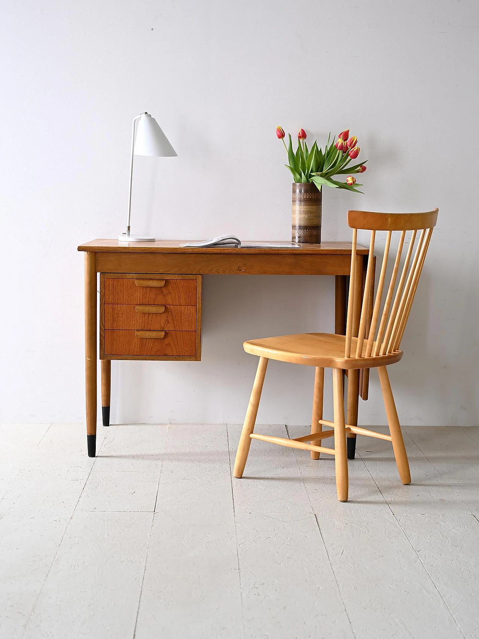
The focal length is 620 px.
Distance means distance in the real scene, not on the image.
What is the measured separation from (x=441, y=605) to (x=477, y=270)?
162 cm

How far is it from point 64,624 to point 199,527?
0.51 m

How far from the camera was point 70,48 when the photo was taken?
247 cm

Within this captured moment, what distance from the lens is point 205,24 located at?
2.48 m

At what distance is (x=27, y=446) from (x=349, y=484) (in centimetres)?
122

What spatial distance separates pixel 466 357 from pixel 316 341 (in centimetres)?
93

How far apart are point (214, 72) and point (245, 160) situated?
0.37 metres

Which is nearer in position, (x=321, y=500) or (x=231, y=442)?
(x=321, y=500)

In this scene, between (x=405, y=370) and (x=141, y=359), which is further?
(x=405, y=370)

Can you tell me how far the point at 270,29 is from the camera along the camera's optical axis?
97.8 inches

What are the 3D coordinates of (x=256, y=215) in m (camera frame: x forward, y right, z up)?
(2.59, 0.07, 0.44)

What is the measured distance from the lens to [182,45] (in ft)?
8.15

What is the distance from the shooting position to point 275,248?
2.15 metres

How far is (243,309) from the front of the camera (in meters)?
2.64

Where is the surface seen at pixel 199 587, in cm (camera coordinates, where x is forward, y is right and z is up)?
(144, -9, -62)

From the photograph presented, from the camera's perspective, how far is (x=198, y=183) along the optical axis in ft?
8.43

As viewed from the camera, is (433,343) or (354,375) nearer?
(354,375)

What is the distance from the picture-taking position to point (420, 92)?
2535 mm

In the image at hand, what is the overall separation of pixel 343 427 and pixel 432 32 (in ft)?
5.47

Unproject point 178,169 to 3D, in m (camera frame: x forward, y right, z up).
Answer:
(2.56, -0.25, 0.62)

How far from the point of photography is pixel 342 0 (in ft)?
8.13
